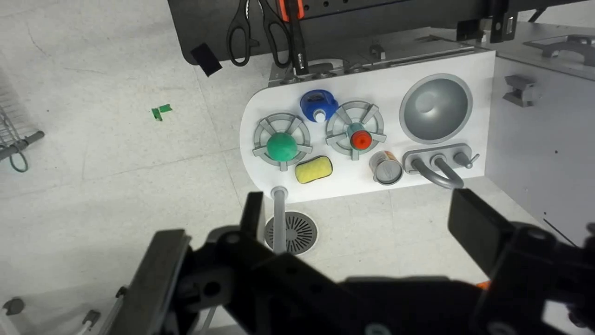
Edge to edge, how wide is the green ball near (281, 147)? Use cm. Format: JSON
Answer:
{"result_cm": 7.2}
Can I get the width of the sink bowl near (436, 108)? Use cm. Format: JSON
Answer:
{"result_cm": 16.8}
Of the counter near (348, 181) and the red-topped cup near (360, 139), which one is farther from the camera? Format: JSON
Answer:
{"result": "counter"}
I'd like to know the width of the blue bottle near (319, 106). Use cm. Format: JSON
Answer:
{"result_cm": 7.9}
